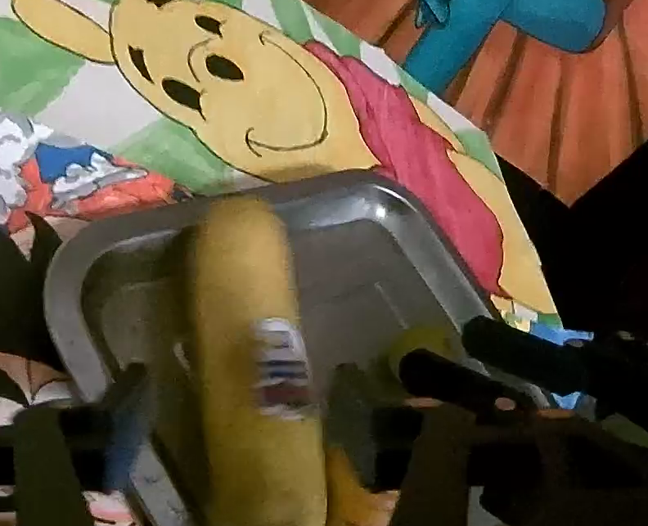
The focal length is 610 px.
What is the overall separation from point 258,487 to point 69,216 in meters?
0.111

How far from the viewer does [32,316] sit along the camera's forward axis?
0.165 metres

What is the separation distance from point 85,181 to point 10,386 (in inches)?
3.36

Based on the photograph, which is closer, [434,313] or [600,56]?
[434,313]

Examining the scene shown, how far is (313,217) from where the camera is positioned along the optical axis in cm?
26.2

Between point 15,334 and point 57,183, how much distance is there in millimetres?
64

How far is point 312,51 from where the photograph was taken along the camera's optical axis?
1.244 ft

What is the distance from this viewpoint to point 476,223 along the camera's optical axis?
382 millimetres

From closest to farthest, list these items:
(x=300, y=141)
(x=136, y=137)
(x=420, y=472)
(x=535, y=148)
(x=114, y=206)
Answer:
(x=420, y=472) < (x=114, y=206) < (x=136, y=137) < (x=300, y=141) < (x=535, y=148)

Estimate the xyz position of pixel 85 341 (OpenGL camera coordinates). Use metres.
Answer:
(-0.067, -0.023, -0.161)

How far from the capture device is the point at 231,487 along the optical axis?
0.507 feet

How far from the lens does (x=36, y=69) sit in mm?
226

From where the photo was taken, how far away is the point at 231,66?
0.320 metres

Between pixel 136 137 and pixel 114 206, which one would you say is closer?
pixel 114 206

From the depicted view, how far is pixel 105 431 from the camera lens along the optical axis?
0.334 feet

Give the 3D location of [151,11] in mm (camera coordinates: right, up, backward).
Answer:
(-94, 141, -309)

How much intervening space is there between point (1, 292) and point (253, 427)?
85mm

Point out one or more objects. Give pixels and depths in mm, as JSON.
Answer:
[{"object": "steel tray", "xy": [392, 235], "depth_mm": 294}, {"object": "blurred yellow banana", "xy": [253, 359], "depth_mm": 173}]
